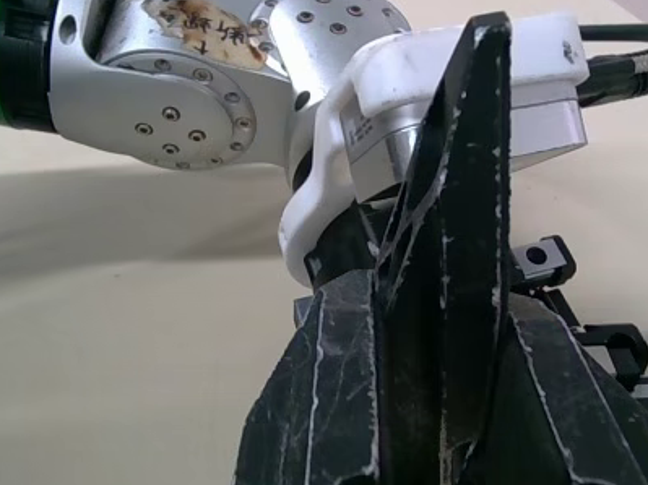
viewer distance to the surface at (307, 425)	6 cm
depth at the surface at (13, 216)	27 cm
the surface at (496, 115) distance from lens	7 cm
the surface at (466, 179) range from camera	7 cm
the surface at (18, 416) distance from lens	19 cm
